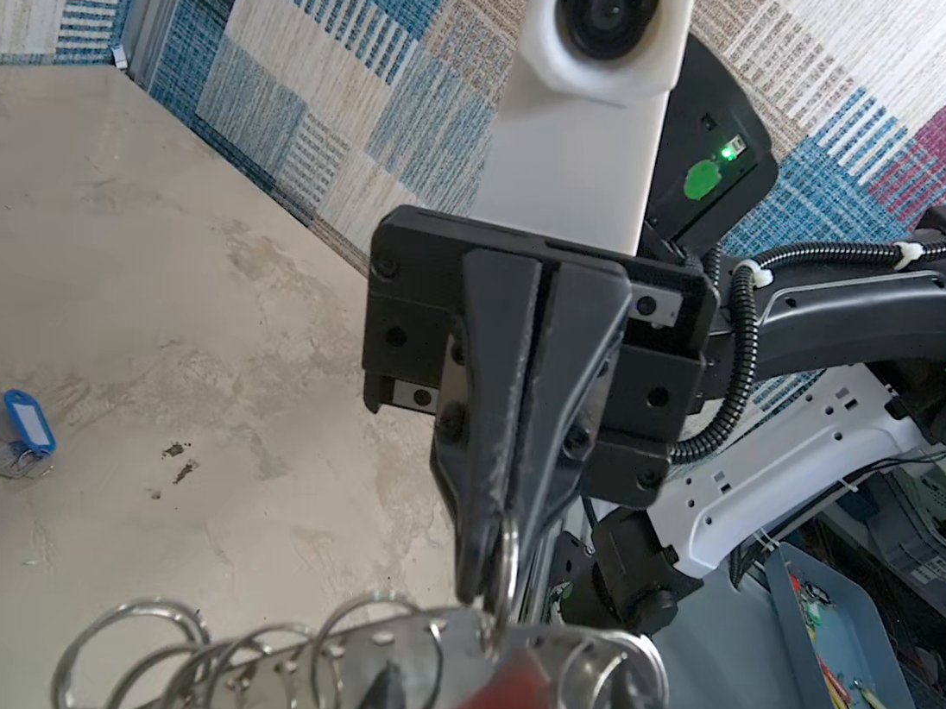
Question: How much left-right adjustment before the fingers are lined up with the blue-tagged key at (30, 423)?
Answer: That's 0.303m to the left.

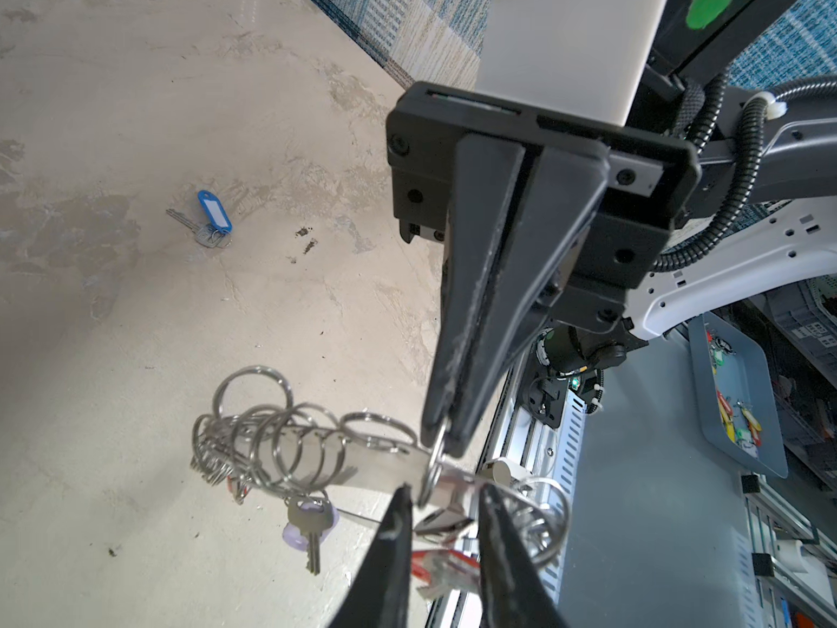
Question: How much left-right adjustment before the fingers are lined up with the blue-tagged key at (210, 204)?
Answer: That's 0.235m to the left.

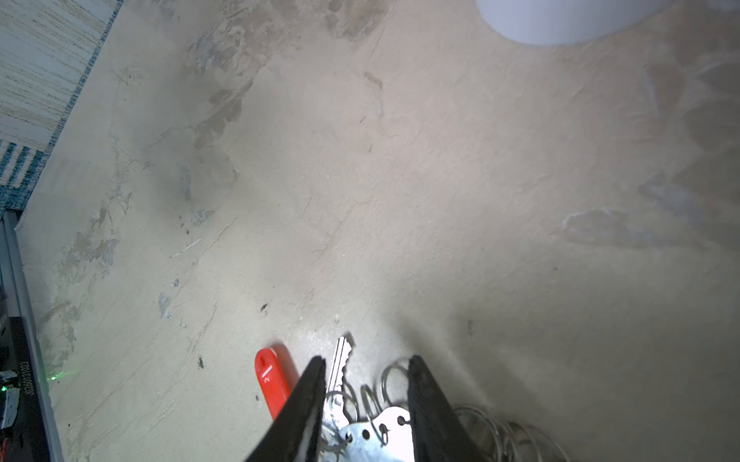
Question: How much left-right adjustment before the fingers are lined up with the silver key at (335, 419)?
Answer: That's 0.014m to the left.

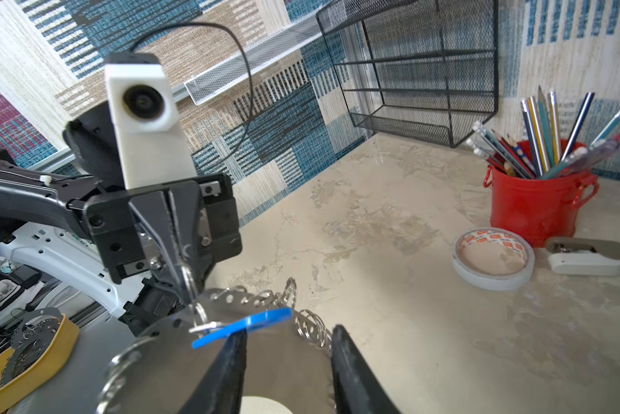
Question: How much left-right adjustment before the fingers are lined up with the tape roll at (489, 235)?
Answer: That's 0.318m to the right.

